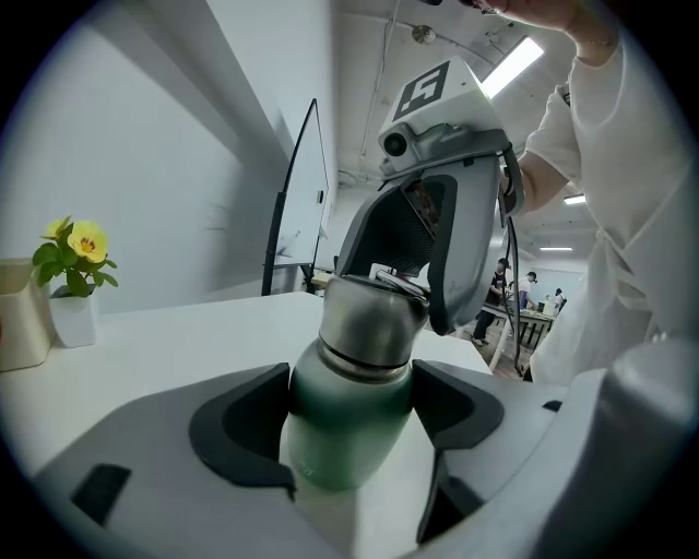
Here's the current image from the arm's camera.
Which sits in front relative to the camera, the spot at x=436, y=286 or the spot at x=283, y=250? The spot at x=436, y=286.
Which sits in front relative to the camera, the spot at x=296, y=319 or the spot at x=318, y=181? The spot at x=296, y=319.
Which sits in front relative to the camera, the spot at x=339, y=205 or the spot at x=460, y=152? The spot at x=460, y=152.
